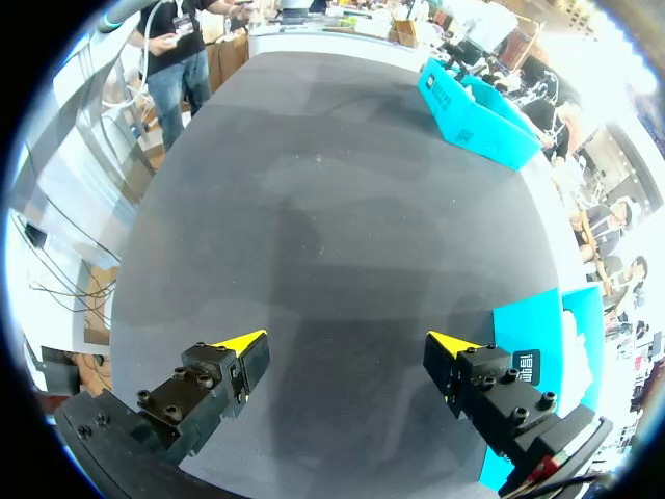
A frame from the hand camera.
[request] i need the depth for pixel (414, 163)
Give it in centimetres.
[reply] Around 39.8 centimetres.
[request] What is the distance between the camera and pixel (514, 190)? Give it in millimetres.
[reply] Around 458 millimetres.
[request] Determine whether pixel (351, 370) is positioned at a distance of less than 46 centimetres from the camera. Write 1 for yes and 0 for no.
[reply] 1
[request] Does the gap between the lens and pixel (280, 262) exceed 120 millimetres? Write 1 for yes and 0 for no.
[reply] 1
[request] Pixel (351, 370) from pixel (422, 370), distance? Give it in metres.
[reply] Around 0.099 metres.
